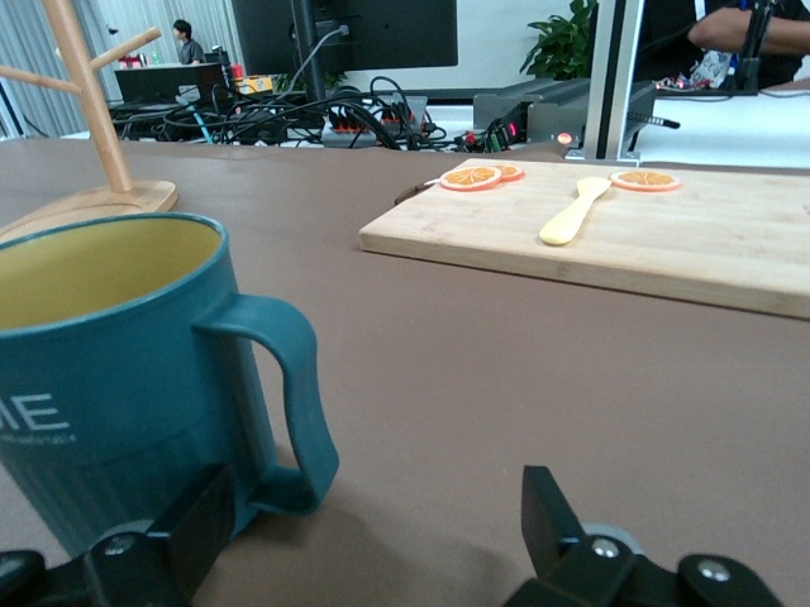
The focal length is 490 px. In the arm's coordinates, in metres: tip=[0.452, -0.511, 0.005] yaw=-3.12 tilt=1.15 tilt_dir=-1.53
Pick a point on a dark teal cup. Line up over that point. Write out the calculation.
Dark teal cup: pixel (130, 388)
Going straight down, the gripper lands at: (382, 521)
Offset right in the picture: about -0.055 m
Offset up in the picture: about -0.016 m (measured in the arm's xy plane; from this camera angle, the point appears above the landing spot)
Picture right, in the arm's axes = (cos(yaw), sin(yaw)) = (cos(-3.12), sin(-3.12)) = (-1.000, -0.022)
Picture up, in the arm's axes = (-sin(yaw), cos(yaw)) = (0.022, -1.000)
Move = offset right * picture right + offset up * picture up = -0.055 * (-1.000, -0.022) + (-0.016) * (0.022, -1.000) = (0.055, 0.017) m
New position = tip + move = (0.452, -0.511) + (0.055, 0.017) = (0.507, -0.494) m
Length of the move = sqrt(0.055^2 + 0.017^2) = 0.058 m
Lined up already (within 0.02 m)? 0.058 >= 0.02, so no
